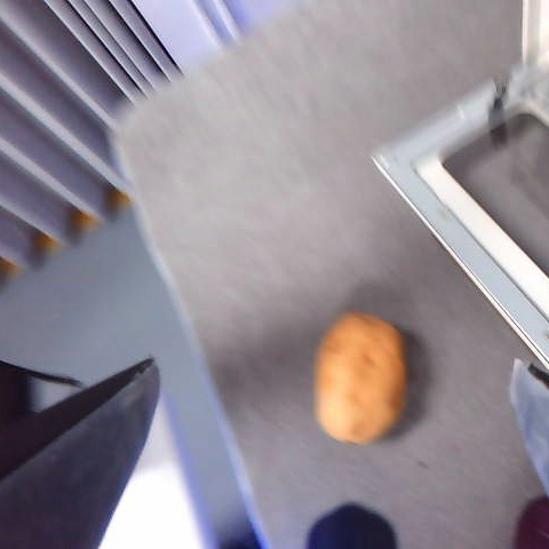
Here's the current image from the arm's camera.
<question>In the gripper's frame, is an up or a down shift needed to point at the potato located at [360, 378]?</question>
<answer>You'd move down.</answer>
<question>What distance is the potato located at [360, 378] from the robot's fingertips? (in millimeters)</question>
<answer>About 223 mm straight-line.</answer>
